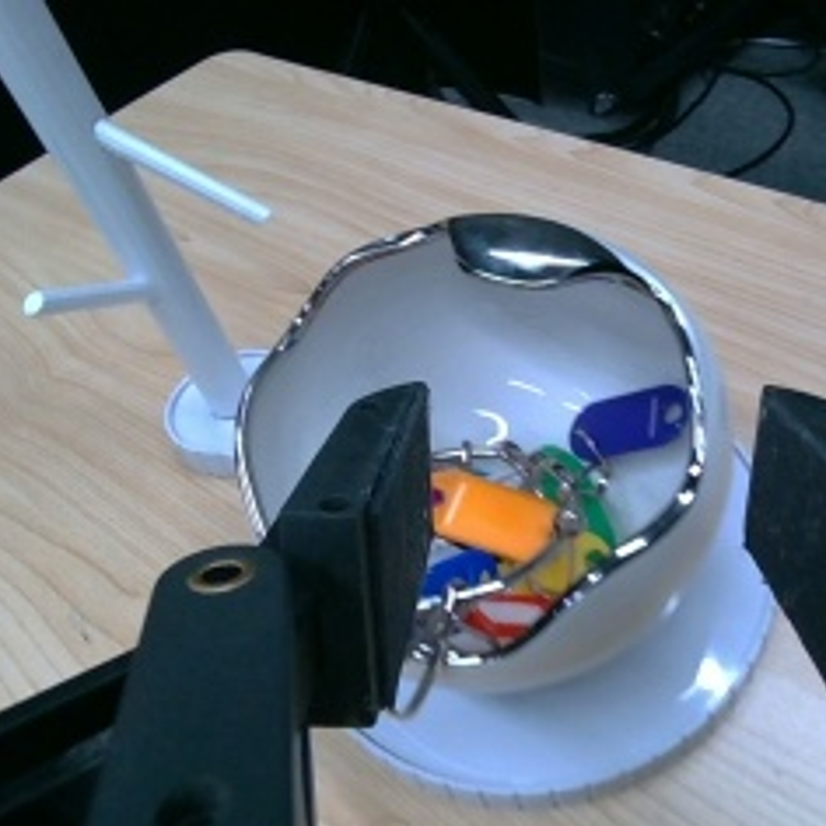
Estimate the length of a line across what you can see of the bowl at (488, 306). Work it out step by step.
Actual size: about 13.5 cm
Edge pixels: (326, 280), (671, 608)
Size in the image = sqrt((671 - 326)^2 + (608 - 280)^2) = 476 px
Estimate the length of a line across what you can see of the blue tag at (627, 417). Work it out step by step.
Actual size: about 1.9 cm
Edge pixels: (622, 395), (636, 449)
Size in the image = sqrt((636 - 622)^2 + (449 - 395)^2) = 56 px
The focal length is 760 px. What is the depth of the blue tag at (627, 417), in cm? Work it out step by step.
Distance from the camera = focal length * actual size / size in the image = 760 * 1.9 / 56 = 25.8 cm
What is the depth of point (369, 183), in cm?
43.8
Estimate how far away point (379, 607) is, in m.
0.08
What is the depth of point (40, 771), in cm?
6.2
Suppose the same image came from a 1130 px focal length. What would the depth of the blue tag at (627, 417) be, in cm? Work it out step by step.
Distance from the camera = focal length * actual size / size in the image = 1130 * 1.9 / 56 = 38.3 cm
